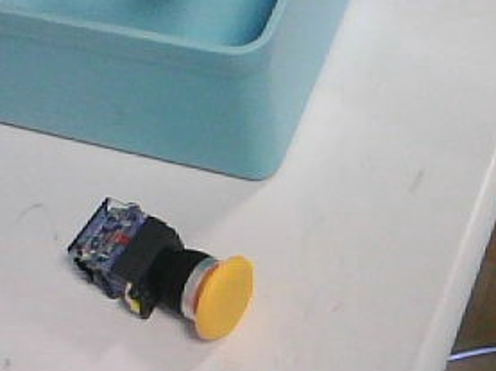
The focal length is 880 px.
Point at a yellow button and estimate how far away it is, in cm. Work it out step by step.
Position in the image: (228, 287)
Edge pixels: (203, 338), (243, 257)
Apparent span = √((243 - 203)² + (338 - 257)²) = 90 px
Actual span ≈ 3.8 cm
Distance = focal length × actual span / apparent span = 880 × 3.8 / 90 = 37.2 cm
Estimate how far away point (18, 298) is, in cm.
41.2
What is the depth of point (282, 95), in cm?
39.0
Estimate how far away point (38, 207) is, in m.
0.439
